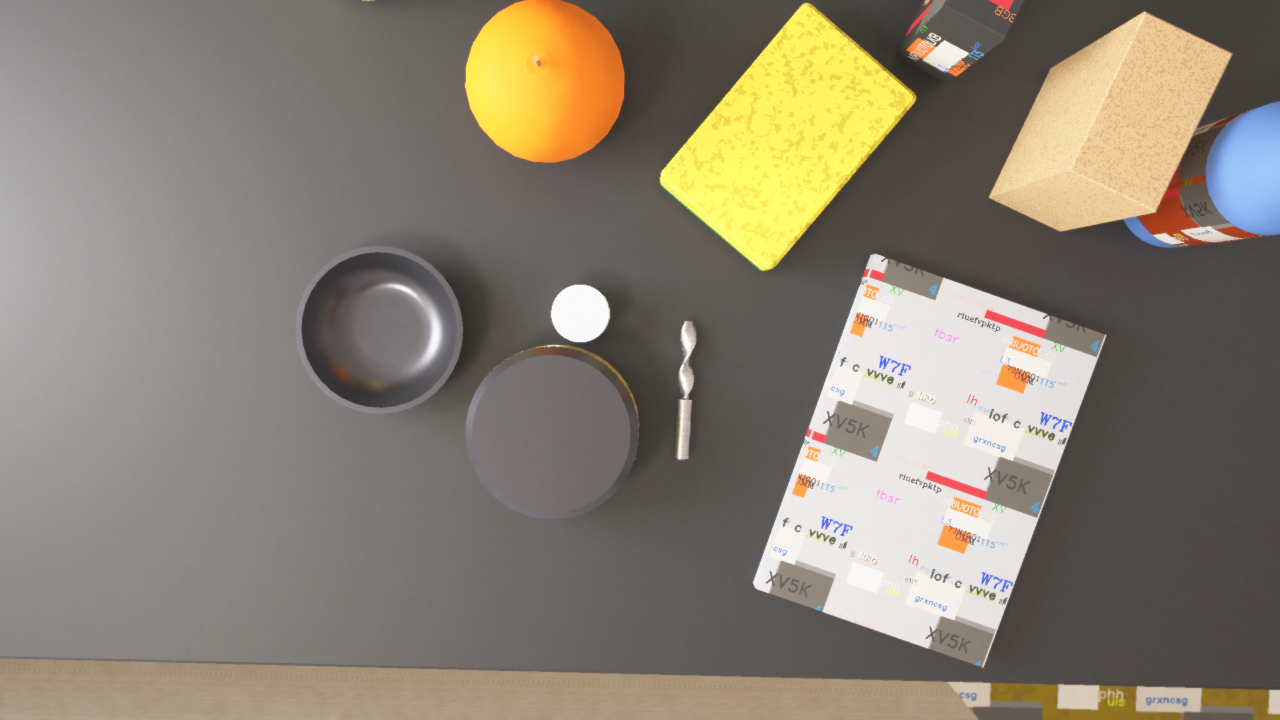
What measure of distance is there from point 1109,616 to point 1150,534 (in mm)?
48

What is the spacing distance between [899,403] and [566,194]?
20.1 cm

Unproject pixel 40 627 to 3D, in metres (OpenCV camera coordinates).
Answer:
(-0.315, 0.140, 0.536)

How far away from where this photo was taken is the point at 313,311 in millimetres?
512

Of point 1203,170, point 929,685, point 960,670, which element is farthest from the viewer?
point 929,685

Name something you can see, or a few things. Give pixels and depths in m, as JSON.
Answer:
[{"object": "bowl", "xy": [379, 329], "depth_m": 0.524}, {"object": "box", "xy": [1111, 126], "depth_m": 0.424}]

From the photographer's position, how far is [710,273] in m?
0.526

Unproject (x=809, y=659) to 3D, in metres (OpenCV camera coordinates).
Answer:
(0.089, 0.157, 0.535)

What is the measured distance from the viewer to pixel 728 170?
1.626 ft

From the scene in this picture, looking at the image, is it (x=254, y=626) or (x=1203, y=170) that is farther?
(x=254, y=626)

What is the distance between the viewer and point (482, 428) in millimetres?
495

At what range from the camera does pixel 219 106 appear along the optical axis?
0.523 metres

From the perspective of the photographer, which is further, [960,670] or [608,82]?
[960,670]

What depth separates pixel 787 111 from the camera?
494 millimetres

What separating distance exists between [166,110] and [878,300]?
0.376 meters

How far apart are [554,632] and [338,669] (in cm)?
79.0

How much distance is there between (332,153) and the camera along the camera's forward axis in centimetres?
52.4

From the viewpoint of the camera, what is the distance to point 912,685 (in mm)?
1215
